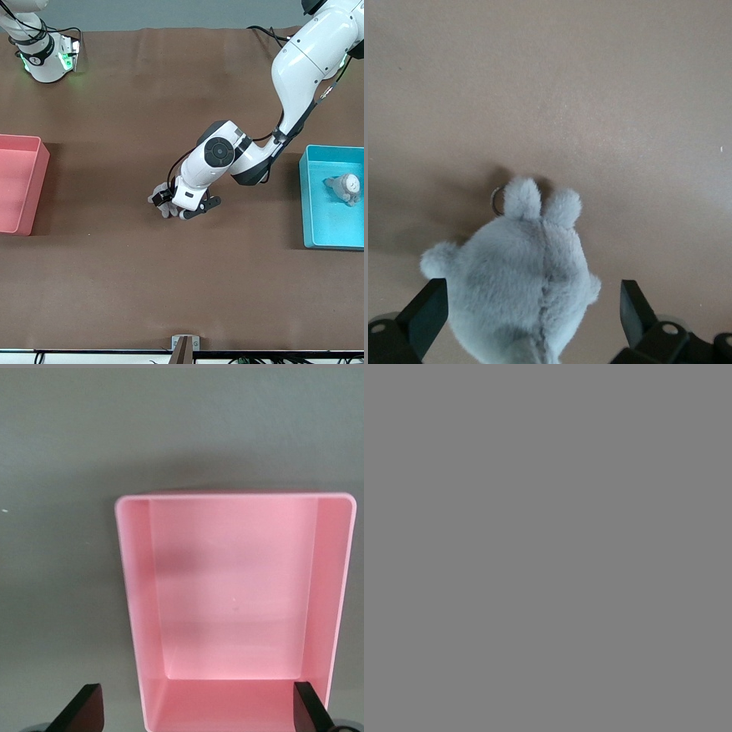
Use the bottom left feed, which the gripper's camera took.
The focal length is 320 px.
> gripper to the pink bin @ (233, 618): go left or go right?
right
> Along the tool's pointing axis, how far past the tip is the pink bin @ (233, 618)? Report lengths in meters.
0.311 m
